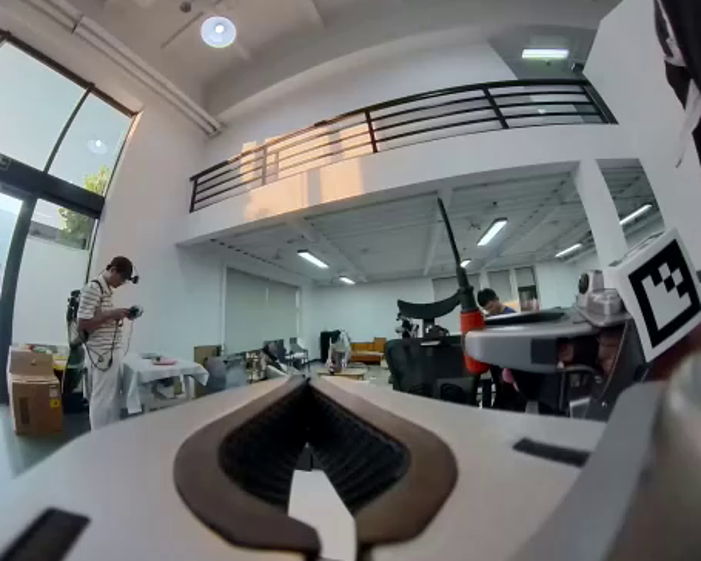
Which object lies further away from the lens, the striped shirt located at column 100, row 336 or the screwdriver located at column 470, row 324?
The striped shirt.
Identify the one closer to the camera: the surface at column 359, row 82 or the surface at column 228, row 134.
The surface at column 359, row 82.
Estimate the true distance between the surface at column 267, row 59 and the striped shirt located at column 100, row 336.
5.08 m.
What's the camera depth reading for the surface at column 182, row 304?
3.12 m.
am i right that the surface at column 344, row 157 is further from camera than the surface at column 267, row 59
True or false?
False.
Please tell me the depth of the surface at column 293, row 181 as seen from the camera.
2.56 m.
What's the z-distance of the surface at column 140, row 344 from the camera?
2.37 m.
